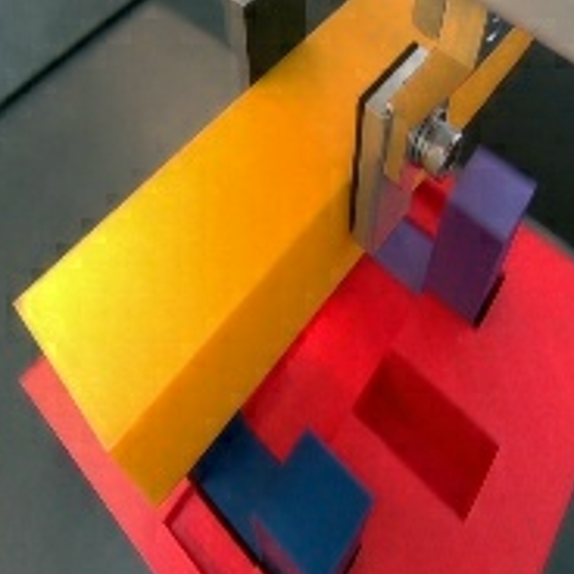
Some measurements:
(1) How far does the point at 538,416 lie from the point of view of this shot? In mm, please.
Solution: 230mm
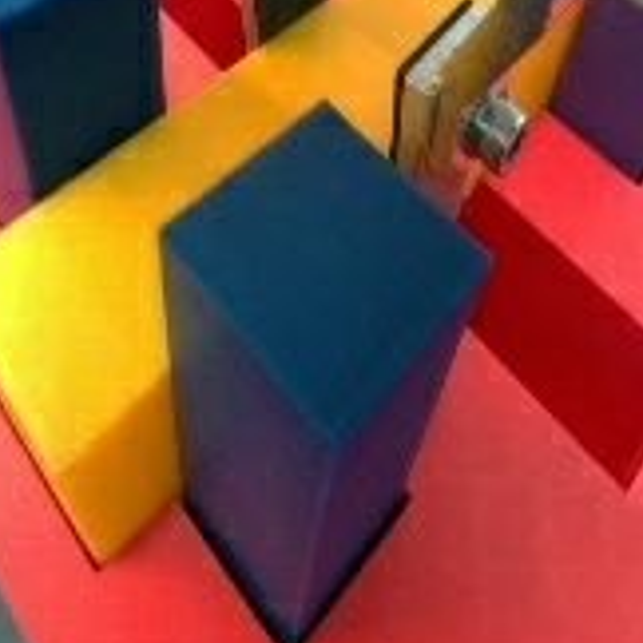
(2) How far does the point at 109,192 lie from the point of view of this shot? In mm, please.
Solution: 108mm
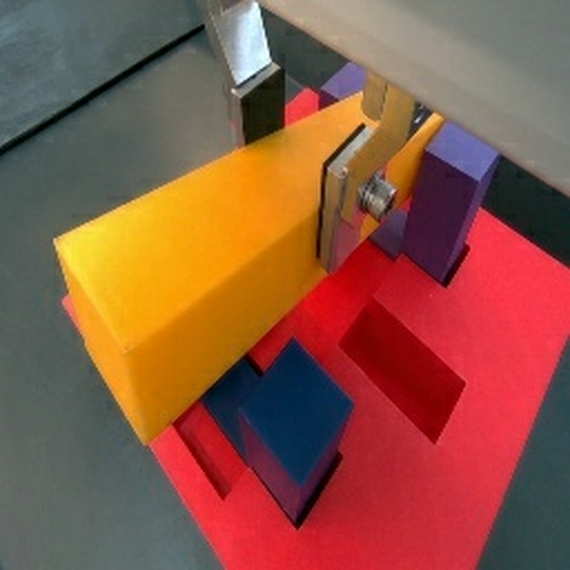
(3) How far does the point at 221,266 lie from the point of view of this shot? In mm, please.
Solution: 96mm
